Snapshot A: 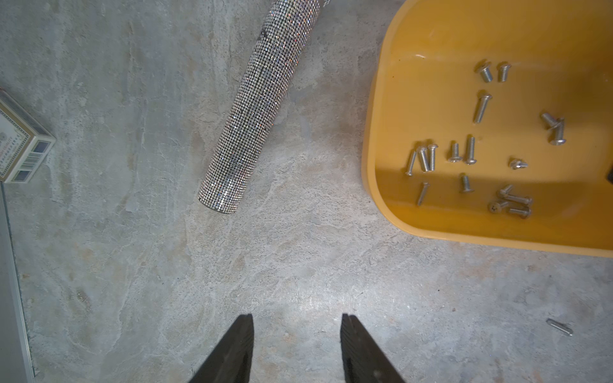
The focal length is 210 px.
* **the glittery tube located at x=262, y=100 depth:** 17.8 cm.
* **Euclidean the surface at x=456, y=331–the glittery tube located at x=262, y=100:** 29.6 cm.
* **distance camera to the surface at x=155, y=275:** 23.6 cm.
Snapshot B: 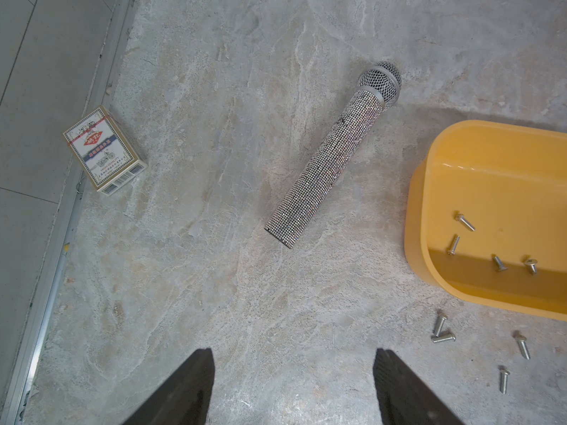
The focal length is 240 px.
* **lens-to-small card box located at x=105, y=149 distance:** 29.5 cm.
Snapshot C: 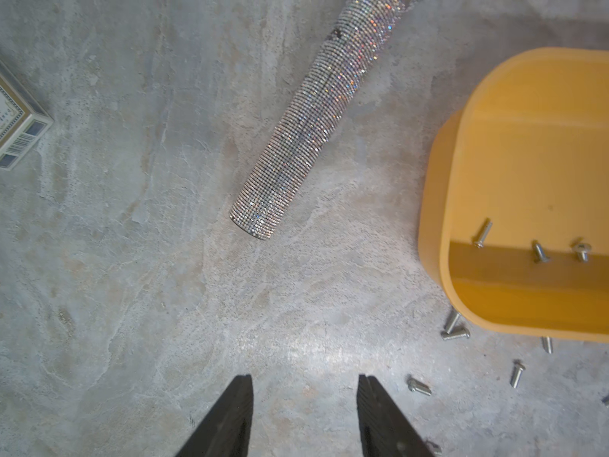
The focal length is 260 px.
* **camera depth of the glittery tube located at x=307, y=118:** 18.3 cm.
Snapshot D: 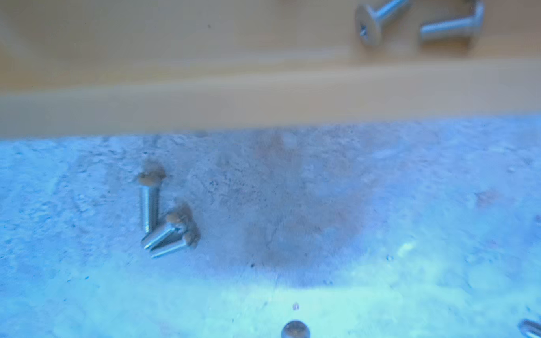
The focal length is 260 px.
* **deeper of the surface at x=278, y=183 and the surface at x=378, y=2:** The surface at x=278, y=183.
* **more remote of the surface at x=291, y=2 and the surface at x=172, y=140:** The surface at x=172, y=140.
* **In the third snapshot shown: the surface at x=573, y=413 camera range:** 23.8 cm.
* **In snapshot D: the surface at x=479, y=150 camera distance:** 8.5 cm.
